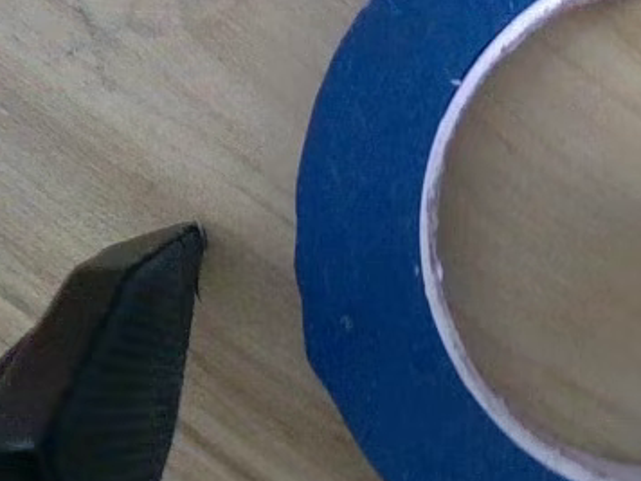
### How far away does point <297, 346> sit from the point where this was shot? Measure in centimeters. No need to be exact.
11

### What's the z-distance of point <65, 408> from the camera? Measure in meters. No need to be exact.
0.07

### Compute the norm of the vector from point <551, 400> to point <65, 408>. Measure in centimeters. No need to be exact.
7

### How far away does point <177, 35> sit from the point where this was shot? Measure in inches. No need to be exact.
4

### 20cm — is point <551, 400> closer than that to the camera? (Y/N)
Y

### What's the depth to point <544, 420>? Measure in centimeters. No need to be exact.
11

